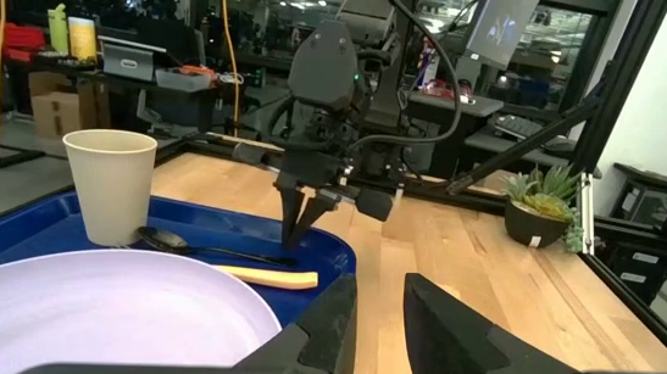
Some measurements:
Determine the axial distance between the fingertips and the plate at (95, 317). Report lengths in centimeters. about 17.8 centimeters
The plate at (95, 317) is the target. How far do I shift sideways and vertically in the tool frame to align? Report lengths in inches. left: 8.4 inches, down: 5.0 inches
